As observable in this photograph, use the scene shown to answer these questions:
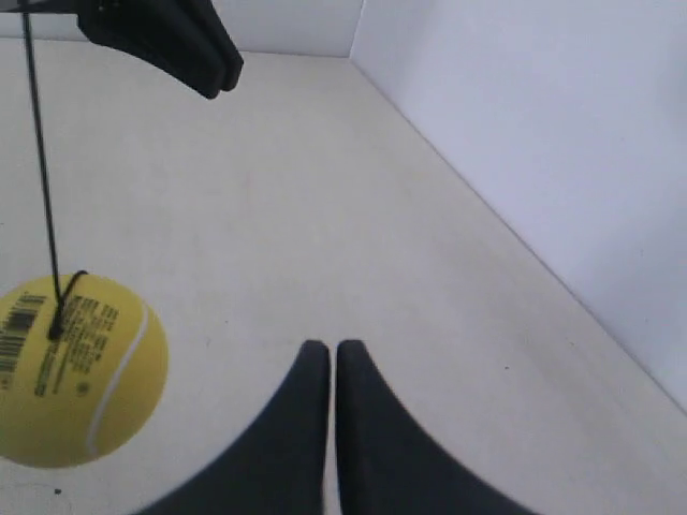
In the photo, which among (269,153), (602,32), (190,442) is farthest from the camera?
(269,153)

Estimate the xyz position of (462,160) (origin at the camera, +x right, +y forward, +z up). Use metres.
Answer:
(0.162, 0.716, 0.101)

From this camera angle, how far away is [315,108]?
784mm

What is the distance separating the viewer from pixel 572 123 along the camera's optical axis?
556 millimetres

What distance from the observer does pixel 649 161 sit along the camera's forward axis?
48.5 cm

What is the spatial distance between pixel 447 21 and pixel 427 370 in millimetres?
495

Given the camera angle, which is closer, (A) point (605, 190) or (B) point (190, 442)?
(B) point (190, 442)

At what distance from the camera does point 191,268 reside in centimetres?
47.7

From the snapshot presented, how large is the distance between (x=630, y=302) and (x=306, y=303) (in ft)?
1.025

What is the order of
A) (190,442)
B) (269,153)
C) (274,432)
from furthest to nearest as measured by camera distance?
(269,153), (190,442), (274,432)

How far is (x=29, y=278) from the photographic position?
43.2cm

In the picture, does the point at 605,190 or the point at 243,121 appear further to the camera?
the point at 243,121

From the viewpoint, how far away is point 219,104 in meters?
0.728

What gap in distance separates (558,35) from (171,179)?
0.440 m

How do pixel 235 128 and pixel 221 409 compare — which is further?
pixel 235 128

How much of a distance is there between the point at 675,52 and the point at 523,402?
0.326m

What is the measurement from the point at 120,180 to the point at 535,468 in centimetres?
46.6

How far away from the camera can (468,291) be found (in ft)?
1.762

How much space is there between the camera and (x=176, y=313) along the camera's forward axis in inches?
17.09

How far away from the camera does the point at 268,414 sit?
8.4 centimetres

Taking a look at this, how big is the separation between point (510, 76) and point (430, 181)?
157 mm

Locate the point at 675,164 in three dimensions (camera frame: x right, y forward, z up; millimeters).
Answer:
(290, 464, 61)

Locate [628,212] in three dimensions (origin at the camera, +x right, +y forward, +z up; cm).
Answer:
(27.3, 50.8, 2.1)
